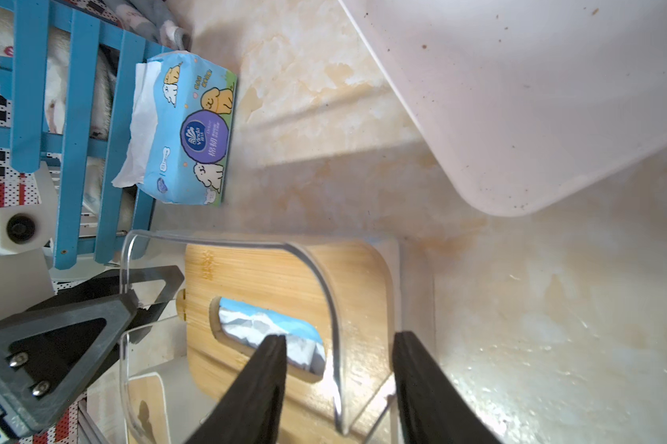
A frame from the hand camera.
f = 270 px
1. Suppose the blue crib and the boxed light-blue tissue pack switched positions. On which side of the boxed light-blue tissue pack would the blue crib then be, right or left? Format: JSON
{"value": "right"}
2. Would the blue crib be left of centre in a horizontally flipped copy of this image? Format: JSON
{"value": "no"}
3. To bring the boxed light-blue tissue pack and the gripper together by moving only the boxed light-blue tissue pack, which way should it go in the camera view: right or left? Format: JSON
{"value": "right"}
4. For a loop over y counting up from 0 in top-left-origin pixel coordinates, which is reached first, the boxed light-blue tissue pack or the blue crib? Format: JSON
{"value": "the blue crib"}
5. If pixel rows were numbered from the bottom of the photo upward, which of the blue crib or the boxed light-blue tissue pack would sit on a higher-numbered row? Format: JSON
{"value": "the blue crib"}
